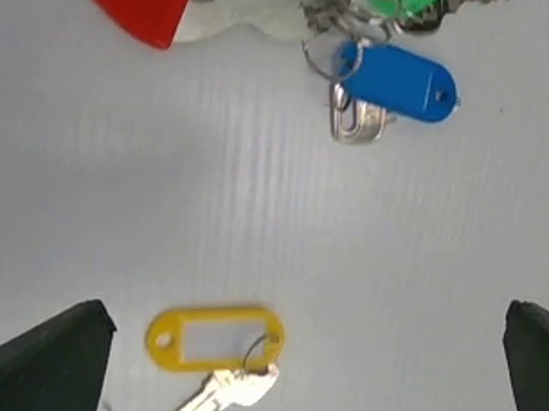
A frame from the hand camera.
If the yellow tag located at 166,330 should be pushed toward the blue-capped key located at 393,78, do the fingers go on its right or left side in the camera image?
left
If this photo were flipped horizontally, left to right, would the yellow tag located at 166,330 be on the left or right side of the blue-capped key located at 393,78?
right
